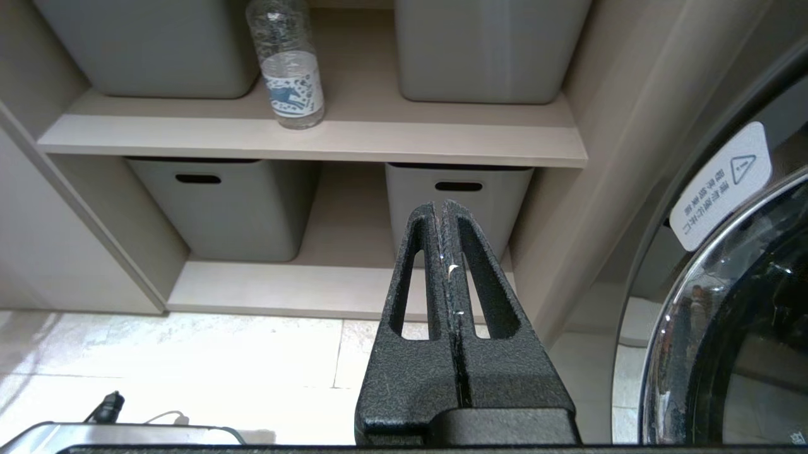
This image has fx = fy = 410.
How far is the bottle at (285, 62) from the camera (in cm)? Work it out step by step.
Physical size ≈ 6.7 cm
Edges: (261, 67), (315, 58)
Size in pixels = √((315 − 261)² + (67 − 58)²) = 55 px
Depth = focal length × physical size ÷ size in pixels = 410 × 6.7 ÷ 55 = 49.9 cm
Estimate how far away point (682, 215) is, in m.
0.337
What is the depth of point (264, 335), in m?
0.845
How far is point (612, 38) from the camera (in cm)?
46.8
